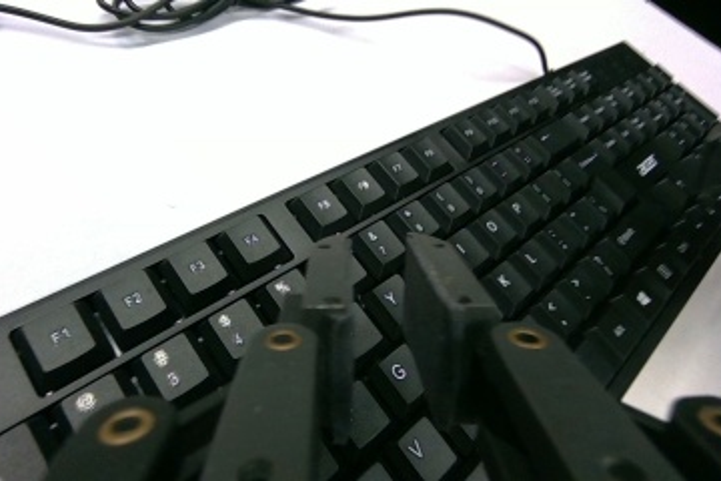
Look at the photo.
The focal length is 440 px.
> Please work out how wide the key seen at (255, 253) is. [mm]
approx. 16 millimetres
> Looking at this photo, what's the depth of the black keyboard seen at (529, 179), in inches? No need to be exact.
approx. 8 inches
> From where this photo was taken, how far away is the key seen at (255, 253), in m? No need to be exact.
approx. 0.13 metres
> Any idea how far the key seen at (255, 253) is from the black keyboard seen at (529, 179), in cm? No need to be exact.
approx. 13 centimetres
